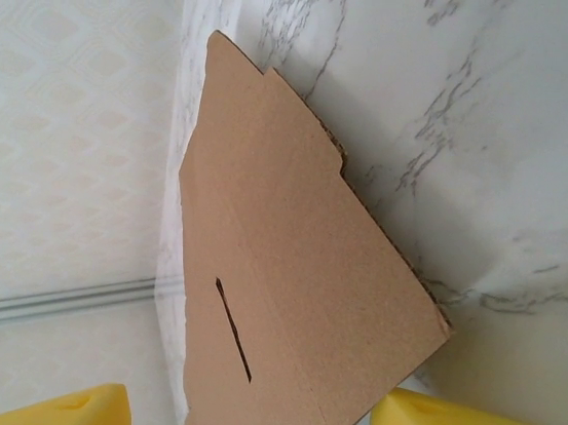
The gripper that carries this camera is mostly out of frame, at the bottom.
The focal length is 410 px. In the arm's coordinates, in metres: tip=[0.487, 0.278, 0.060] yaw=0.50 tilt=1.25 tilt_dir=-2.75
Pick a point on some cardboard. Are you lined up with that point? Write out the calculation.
Cardboard: at (311, 317)
Spot straight below the gripper: (371, 378)
Gap right in the image ≈ -0.030 m
Gap up in the image ≈ 0.003 m
Image right, in the arm's axes = (cos(yaw), sin(yaw)) = (cos(0.50), sin(0.50)) = (0.878, 0.479)
Image up, in the arm's axes = (-sin(yaw), cos(yaw)) = (-0.479, 0.878)
Move = gap right * image right + gap up * image up = -0.030 * (0.878, 0.479) + 0.003 * (-0.479, 0.878) = (-0.028, -0.012) m
New position = tip + move = (0.487, 0.278) + (-0.028, -0.012) = (0.459, 0.266) m
Length of the move = sqrt((-0.028)^2 + (-0.012)^2) = 0.030 m
Lined up (within 0.02 m)? 0.030 >= 0.02, so no
